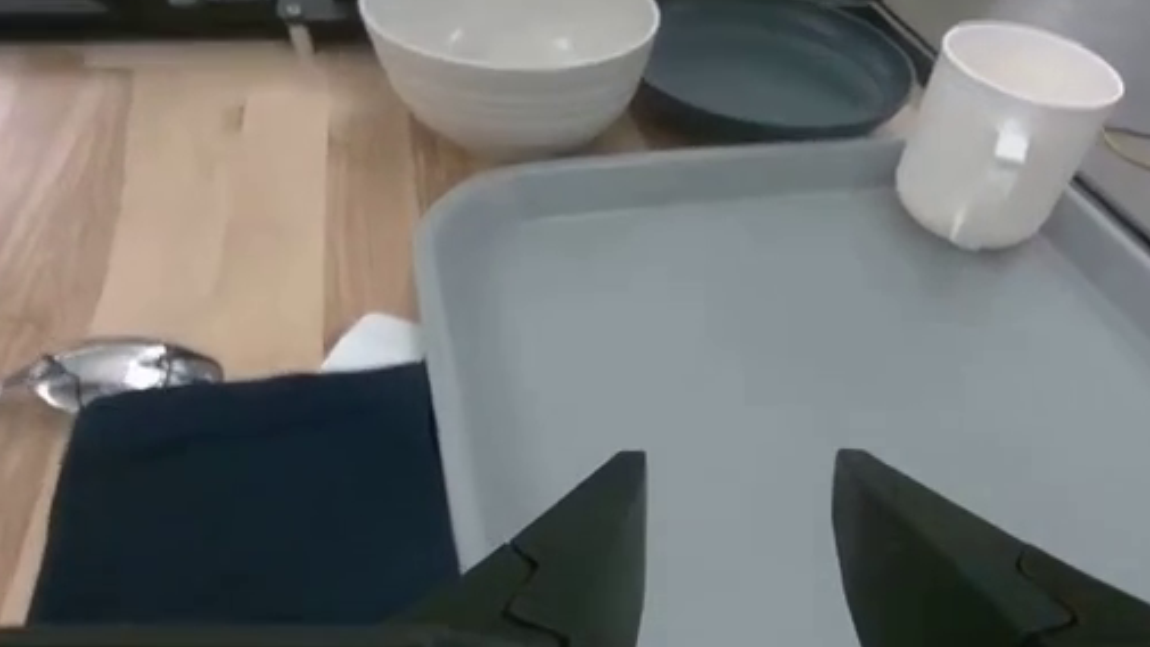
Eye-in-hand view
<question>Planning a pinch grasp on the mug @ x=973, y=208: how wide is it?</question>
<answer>8.0 centimeters</answer>
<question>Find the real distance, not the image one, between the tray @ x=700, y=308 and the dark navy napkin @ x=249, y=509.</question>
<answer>19.7 centimeters</answer>
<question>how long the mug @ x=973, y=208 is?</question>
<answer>11.3 centimeters</answer>
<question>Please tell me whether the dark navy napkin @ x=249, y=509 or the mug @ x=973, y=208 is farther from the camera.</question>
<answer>The mug</answer>
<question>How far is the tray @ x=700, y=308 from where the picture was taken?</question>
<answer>34.5 centimeters</answer>
